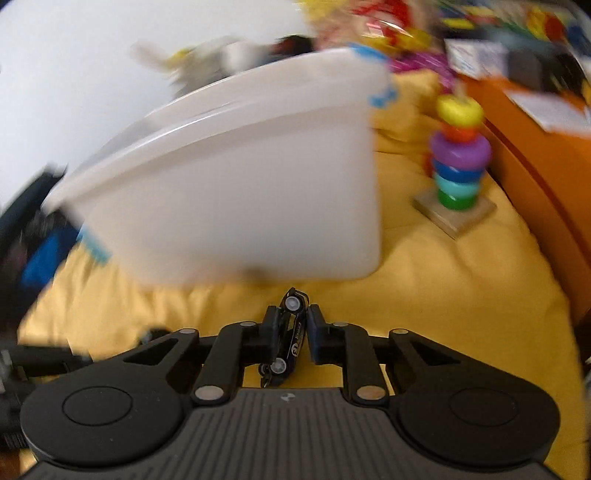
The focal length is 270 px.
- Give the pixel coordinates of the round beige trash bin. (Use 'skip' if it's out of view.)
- skip
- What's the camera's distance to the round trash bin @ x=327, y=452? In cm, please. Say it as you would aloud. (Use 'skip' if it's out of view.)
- skip
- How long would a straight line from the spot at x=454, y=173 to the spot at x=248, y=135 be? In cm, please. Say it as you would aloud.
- Sixteen centimetres.
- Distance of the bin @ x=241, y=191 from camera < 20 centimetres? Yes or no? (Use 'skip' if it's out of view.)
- Yes.
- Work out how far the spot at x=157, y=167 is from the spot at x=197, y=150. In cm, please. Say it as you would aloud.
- Three centimetres.
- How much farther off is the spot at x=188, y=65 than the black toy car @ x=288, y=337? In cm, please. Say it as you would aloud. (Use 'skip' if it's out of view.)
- Thirty-three centimetres.
